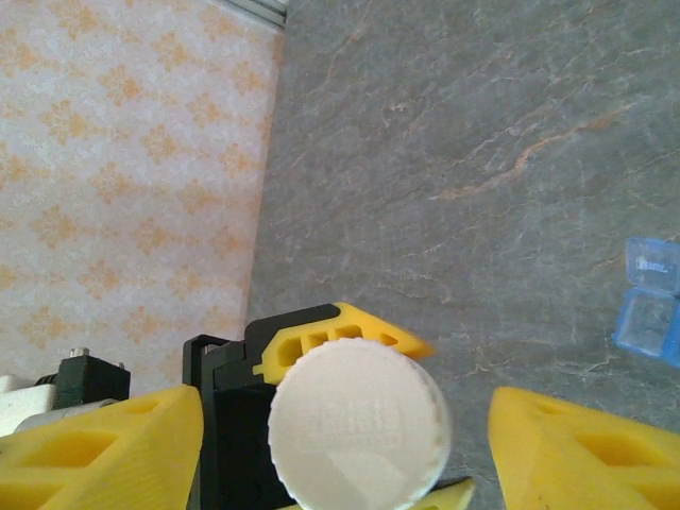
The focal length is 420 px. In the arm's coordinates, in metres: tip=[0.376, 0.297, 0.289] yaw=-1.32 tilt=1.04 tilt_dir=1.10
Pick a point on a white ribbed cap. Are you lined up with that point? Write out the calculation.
White ribbed cap: pixel (362, 430)
Spot straight below the gripper: (385, 400)
Error right in the picture ≈ -0.004 m
Error up in the picture ≈ -0.006 m
Picture right, in the arm's axes = (cos(yaw), sin(yaw)) = (cos(-1.32), sin(-1.32)) = (0.248, -0.969)
Picture up, in the arm's axes = (-sin(yaw), cos(yaw)) = (0.969, 0.248)
Move = error right × picture right + error up × picture up = -0.004 × (0.248, -0.969) + (-0.006) × (0.969, 0.248) = (-0.007, 0.002) m
Goal = tip + move = (0.376, 0.297) + (-0.007, 0.002) = (0.369, 0.299) m
Length of the move = √((-0.007)² + 0.002²) = 0.007 m
Lined up (within 0.02 m)? 0.007 < 0.02, so yes
